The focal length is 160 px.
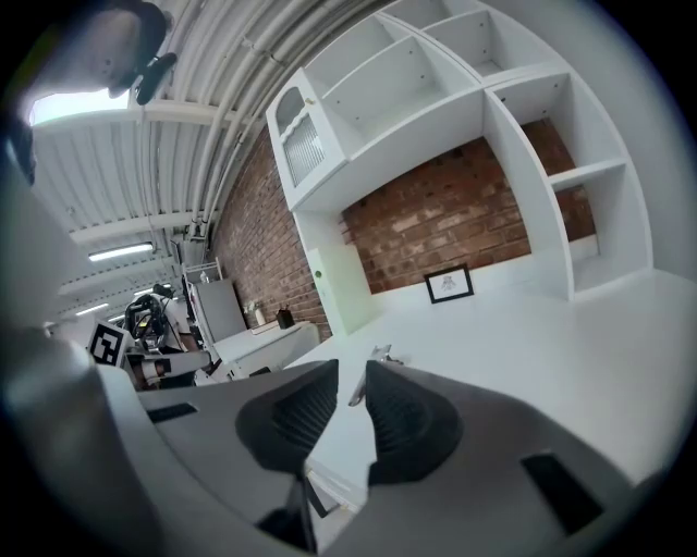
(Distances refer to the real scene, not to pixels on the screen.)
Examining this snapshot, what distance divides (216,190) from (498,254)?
2693 millimetres

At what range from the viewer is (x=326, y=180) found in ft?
1.551

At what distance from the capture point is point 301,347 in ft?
2.548

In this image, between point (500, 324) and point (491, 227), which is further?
point (491, 227)

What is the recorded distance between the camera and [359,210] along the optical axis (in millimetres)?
771

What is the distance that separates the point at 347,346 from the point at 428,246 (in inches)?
19.42

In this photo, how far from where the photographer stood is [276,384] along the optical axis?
67mm

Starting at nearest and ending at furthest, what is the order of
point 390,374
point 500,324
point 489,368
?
1. point 390,374
2. point 489,368
3. point 500,324

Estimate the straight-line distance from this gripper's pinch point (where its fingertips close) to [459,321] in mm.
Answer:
391

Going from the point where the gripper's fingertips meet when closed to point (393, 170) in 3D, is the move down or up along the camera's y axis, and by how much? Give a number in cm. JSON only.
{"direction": "up", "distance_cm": 43.8}

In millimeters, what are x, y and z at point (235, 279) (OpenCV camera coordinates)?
(-1626, 23, 2028)

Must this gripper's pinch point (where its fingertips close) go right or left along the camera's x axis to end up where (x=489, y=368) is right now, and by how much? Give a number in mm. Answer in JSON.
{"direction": "right", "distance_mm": 218}

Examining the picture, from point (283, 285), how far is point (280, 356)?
1.921ft

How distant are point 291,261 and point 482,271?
114.0cm

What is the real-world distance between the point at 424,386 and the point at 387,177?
0.669 meters

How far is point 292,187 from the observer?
0.552 meters

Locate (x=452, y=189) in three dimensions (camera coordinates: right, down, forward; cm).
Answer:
(38.5, -33.6, 52.7)

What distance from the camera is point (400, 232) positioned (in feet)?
2.248

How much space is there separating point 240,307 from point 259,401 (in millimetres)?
2675

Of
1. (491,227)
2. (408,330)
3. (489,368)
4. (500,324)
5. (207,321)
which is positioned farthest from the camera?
(207,321)

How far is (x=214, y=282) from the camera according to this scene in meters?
1.803

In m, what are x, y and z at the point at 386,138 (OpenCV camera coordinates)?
(0.089, -0.362, 0.348)

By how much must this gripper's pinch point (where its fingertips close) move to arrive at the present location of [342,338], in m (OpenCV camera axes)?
(-0.024, 0.156, 0.431)

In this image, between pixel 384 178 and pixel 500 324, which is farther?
pixel 384 178

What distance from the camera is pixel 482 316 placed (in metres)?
0.340

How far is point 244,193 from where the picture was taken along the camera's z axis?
1475 millimetres

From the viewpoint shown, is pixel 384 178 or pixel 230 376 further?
pixel 230 376
